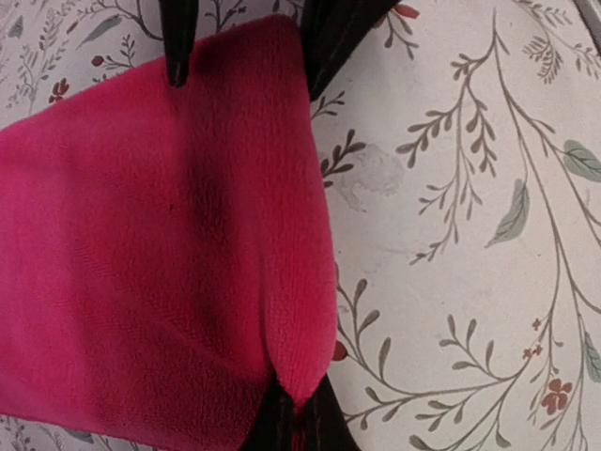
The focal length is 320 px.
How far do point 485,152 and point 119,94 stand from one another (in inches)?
5.69

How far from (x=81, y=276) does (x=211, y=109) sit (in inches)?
3.35

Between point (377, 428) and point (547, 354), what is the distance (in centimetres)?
6.9

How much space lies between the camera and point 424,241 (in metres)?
0.099

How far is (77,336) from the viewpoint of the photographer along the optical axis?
10.7 cm

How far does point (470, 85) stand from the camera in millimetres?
101

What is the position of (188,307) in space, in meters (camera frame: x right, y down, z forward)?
(-0.037, 0.029, 0.101)

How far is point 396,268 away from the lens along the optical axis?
0.326 ft

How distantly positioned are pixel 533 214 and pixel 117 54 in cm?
19.2

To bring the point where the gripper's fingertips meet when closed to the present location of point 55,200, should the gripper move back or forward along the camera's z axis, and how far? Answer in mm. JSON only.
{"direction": "forward", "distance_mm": 20}

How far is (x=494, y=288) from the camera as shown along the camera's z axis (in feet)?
0.308

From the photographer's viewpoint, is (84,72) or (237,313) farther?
(84,72)

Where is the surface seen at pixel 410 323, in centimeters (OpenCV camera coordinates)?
(3.7, 3.4, 9.7)

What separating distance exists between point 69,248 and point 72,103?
68 millimetres

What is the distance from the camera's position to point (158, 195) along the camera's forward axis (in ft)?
0.345

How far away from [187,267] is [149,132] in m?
0.052

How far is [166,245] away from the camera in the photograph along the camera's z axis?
4.08 inches

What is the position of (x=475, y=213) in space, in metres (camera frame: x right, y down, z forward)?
(0.060, -0.003, 0.097)

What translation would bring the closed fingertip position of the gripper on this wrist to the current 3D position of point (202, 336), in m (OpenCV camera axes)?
(-0.032, -0.013, 0.006)

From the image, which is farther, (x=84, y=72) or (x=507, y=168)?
(x=84, y=72)

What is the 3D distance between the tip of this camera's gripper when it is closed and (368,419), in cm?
3.0

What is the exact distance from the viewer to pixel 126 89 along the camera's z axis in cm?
11.3

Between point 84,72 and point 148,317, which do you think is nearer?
point 148,317

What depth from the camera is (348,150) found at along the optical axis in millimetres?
105

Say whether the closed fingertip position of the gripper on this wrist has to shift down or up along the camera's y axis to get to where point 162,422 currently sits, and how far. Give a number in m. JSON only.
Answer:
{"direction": "down", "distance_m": 0.025}
